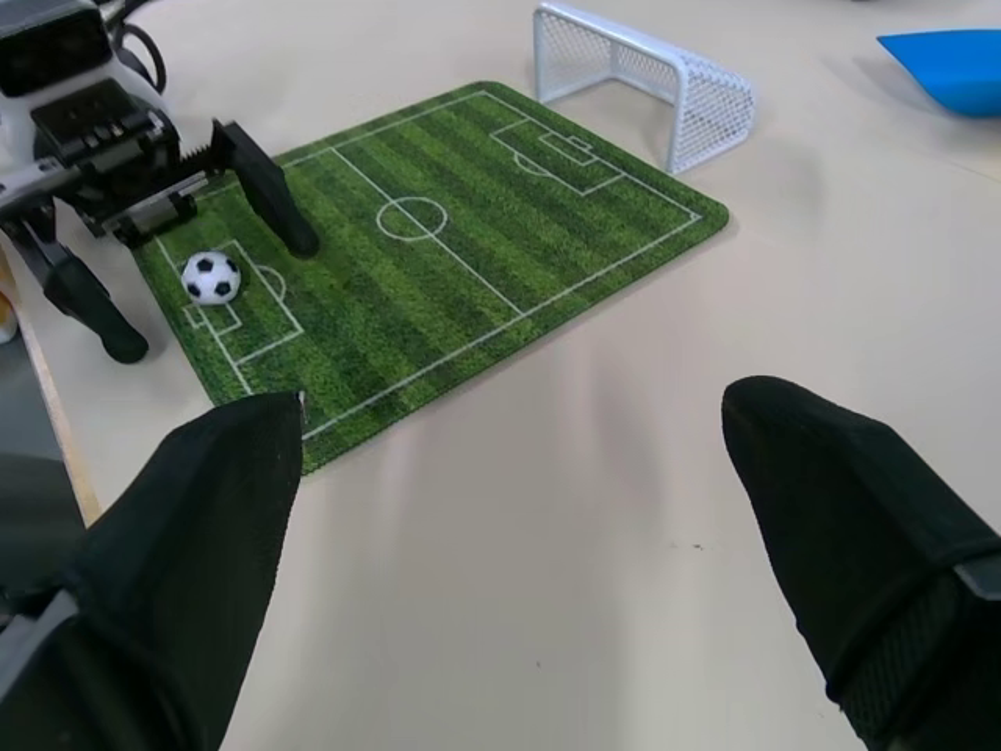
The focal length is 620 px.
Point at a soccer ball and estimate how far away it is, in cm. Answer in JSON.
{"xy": [210, 277], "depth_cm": 25.6}
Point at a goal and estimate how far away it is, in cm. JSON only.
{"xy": [585, 50], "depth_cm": 41.7}
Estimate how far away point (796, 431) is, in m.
0.080
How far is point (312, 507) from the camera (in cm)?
19.8
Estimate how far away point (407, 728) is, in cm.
15.4
